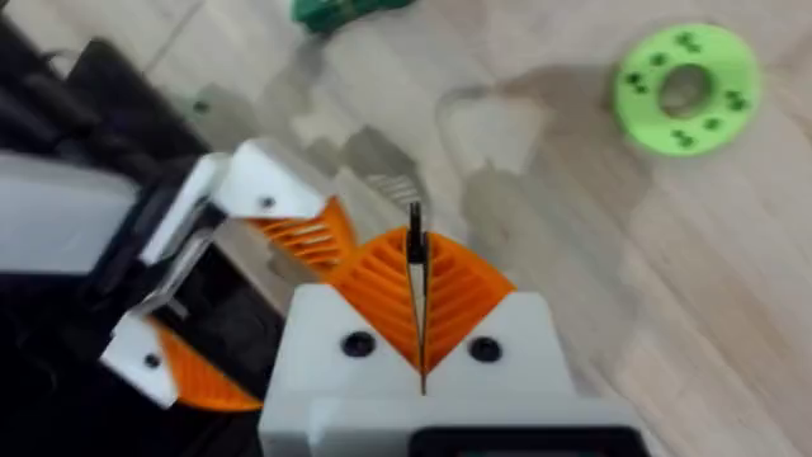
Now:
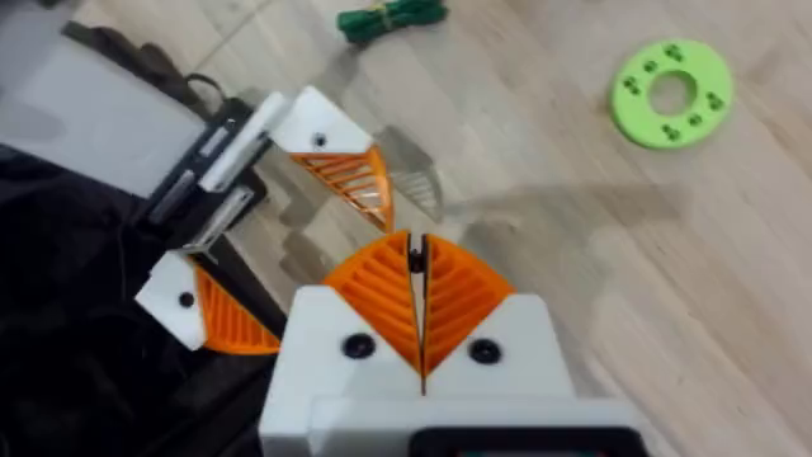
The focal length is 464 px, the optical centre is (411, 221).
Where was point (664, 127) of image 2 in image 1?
[675, 132]
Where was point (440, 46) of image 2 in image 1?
[417, 32]
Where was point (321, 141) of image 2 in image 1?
[268, 201]
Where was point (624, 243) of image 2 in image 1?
[627, 253]
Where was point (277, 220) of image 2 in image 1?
hidden
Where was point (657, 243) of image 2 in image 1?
[664, 254]
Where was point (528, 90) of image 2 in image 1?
[519, 84]
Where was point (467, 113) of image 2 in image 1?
[451, 111]
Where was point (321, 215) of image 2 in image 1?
hidden
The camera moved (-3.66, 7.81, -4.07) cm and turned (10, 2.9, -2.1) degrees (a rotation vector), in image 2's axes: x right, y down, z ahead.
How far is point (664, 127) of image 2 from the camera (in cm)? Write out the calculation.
Same point in image 1: (675, 132)
Lens distortion: small
With the camera's turn undone = (675, 132) rotated by (-10, -2.9, 2.1) degrees = (642, 224)
Parallax in y = 224 − 127 = 97 px
Pixels from centre = 224 − 221 = 3 px
Depth = (focal length × move down − pixels from centre × move ahead) ÷ parallax = (464 × 7.81 − 3 × (-4.07)) ÷ 97 = (3623.84 − (-12.21)) ÷ 97 = 3636.05 ÷ 97 = 37.5 cm
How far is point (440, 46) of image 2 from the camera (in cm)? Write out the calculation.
Same point in image 1: (417, 32)
Lens distortion: small
With the camera's turn undone = (417, 32) rotated by (-10, -2.9, 2.1) degrees = (399, 121)
Parallax in y = 121 − 46 = 75 px
Pixels from centre = 121 − 221 = -100 px
Depth = (focal length × move down − pixels from centre × move ahead) ÷ parallax = (464 × 7.81 − (-100) × (-4.07)) ÷ 75 = (3623.84 − 407) ÷ 75 = 3216.84 ÷ 75 = 42.9 cm
